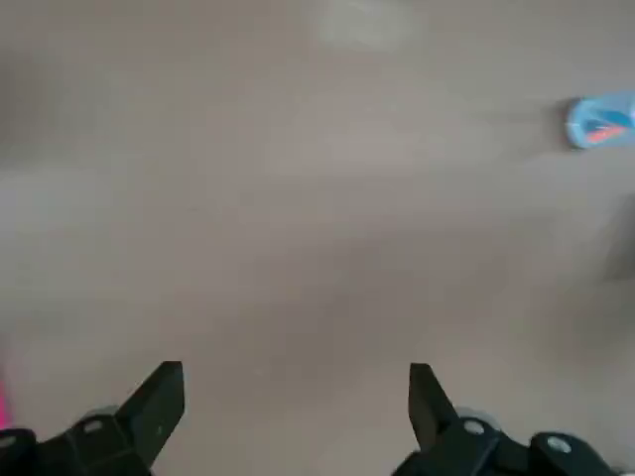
estimated 3D distance, pixel (460, 303) to pixel (344, 104) (centimetres):
34.5
farther one between pixel (116, 299) and pixel (460, 303):
pixel (460, 303)
depth reading for pixel (617, 419) (centimetres):
77.0
